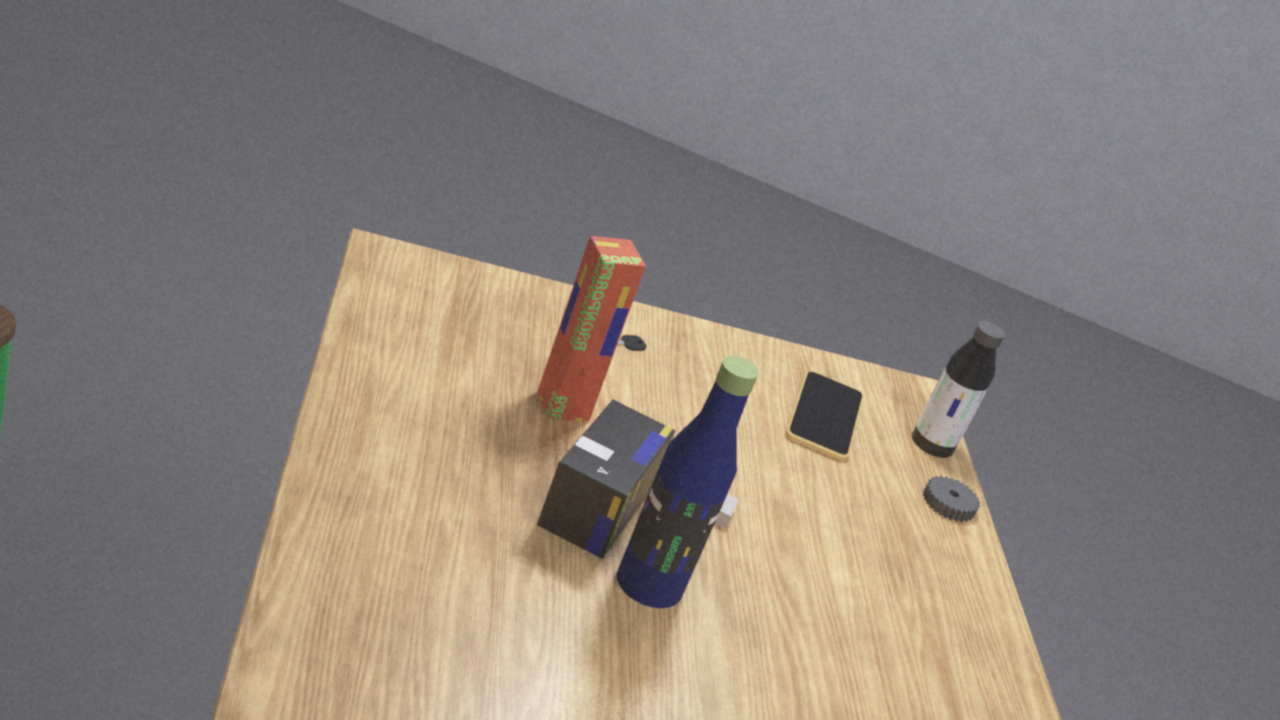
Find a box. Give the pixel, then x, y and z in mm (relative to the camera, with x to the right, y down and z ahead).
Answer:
[604, 478], at (-30, 100, 1273)

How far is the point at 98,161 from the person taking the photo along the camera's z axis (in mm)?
3235

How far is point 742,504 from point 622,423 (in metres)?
0.160

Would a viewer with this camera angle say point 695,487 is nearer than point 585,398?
Yes

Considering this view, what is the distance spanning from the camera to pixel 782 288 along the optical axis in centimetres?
373.6

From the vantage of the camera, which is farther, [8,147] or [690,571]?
[8,147]

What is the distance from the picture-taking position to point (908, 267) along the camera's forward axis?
160.03 inches

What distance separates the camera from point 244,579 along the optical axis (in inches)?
92.84

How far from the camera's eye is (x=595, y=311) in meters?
1.384

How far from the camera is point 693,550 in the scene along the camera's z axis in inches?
48.88

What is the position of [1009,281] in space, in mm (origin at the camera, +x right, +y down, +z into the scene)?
(1014, -216, 4160)

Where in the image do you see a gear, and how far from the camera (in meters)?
(951, 498), 1.527 meters

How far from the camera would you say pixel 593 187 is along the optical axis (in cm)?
387.2

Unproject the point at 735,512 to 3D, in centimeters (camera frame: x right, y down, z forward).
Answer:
(8.9, 14.3, 141.6)

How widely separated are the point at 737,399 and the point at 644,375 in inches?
15.60

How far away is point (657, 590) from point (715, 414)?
0.567ft

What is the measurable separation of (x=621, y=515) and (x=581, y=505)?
0.035 metres

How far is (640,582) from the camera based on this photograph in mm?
1259

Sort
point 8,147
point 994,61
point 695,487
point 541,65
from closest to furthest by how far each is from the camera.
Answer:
point 695,487 < point 8,147 < point 994,61 < point 541,65
